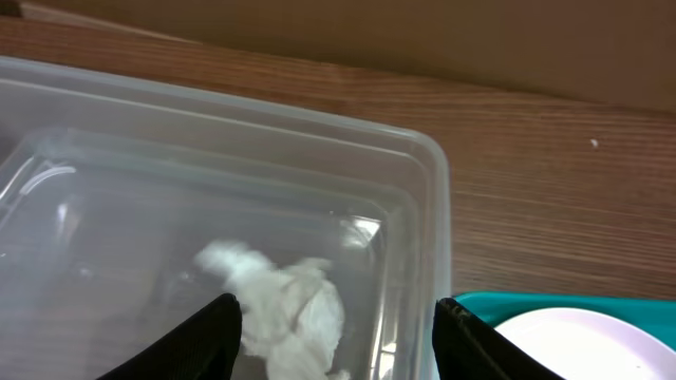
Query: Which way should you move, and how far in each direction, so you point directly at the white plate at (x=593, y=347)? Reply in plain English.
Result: 6.6 inches right and 4.7 inches down, then it's aligned.
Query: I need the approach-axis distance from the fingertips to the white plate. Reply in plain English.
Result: Roughly 3.3 inches ahead of the tips.
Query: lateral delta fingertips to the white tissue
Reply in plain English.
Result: Estimate: 1.2 inches left.
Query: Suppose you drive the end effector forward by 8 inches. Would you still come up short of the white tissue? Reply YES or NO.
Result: NO
